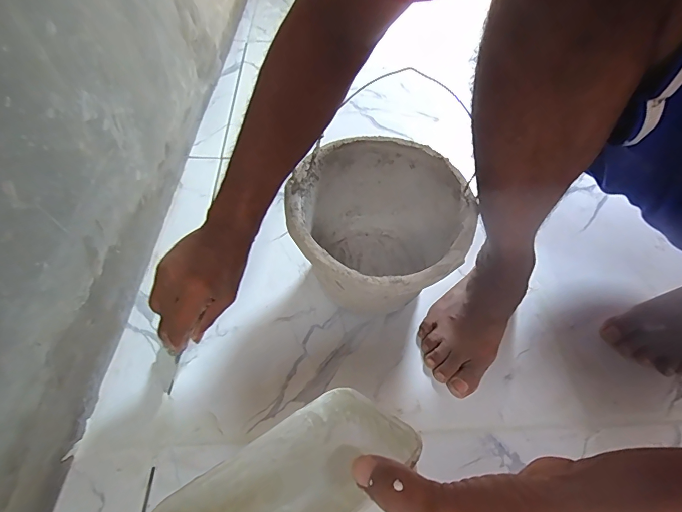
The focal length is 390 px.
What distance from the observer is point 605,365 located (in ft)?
1.66

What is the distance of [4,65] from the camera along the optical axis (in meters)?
0.32

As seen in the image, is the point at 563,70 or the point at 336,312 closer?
the point at 563,70

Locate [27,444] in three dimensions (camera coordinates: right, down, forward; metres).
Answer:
(-0.281, 0.170, 0.346)

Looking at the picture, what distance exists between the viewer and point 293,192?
449mm

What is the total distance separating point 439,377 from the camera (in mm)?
478

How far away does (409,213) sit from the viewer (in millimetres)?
577

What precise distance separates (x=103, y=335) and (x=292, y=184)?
0.940 ft

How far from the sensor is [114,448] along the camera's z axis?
42.2 cm

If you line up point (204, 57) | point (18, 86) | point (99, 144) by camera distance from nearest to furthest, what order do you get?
point (18, 86) → point (99, 144) → point (204, 57)

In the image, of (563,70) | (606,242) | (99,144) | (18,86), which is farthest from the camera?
(606,242)

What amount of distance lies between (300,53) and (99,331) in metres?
0.38

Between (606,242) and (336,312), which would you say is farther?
(606,242)

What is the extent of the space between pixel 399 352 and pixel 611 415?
25.9 cm

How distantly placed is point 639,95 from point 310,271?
42.3 centimetres

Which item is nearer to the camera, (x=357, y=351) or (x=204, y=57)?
(x=357, y=351)

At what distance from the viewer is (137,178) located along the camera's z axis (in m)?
0.54

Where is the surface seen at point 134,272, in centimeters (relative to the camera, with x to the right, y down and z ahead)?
(-28.6, 2.3, 53.4)

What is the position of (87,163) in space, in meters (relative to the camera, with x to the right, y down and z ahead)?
(-0.280, -0.101, 0.425)

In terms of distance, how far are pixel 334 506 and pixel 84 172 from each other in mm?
411

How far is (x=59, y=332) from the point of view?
0.38 meters

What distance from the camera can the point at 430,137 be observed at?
86.6 cm

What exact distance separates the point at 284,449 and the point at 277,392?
0.17 meters
